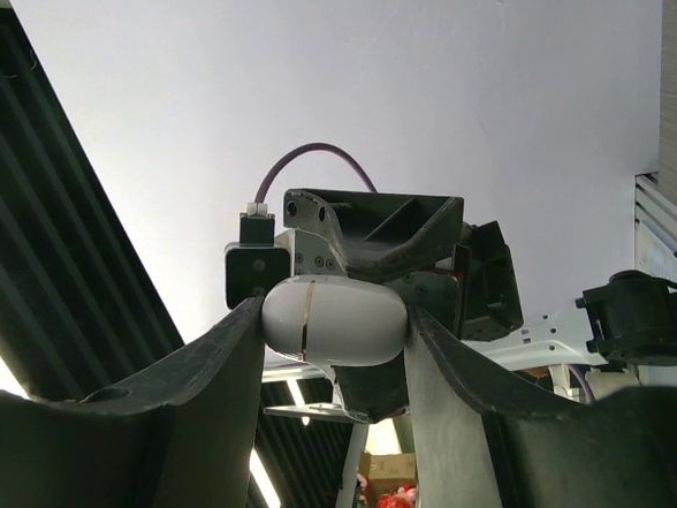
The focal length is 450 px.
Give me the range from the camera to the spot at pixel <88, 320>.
around 2.23 m

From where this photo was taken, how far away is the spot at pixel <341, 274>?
around 0.25 m

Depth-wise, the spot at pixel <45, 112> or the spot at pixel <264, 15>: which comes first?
the spot at pixel <264, 15>

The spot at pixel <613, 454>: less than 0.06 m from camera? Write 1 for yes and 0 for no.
1

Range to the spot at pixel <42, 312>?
around 2.04 m

